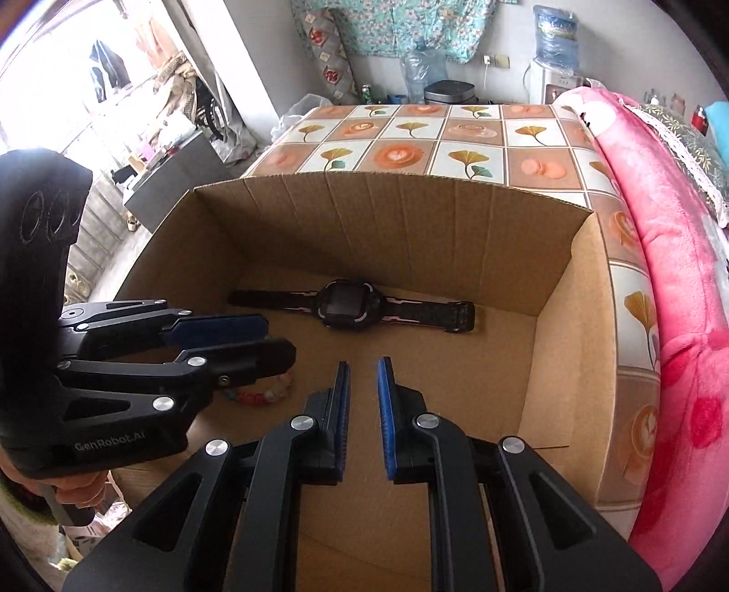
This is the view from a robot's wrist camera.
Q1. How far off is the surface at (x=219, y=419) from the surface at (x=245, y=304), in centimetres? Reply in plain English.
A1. As the crow flies, the surface at (x=245, y=304) to the surface at (x=219, y=419) is 11.4 cm.

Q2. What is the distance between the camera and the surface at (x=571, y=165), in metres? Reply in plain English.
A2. The surface at (x=571, y=165) is at a depth of 0.243 m.

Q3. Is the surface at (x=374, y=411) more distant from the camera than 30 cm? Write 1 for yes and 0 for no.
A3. 0

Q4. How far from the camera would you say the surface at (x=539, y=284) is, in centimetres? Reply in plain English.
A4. From the lens, the surface at (x=539, y=284) is about 15.6 cm away.

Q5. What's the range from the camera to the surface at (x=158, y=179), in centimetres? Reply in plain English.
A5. The z-distance from the camera to the surface at (x=158, y=179) is 101.6 cm.

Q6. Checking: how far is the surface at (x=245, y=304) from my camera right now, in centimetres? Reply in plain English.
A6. In this image, the depth of the surface at (x=245, y=304) is roughly 26.2 cm.

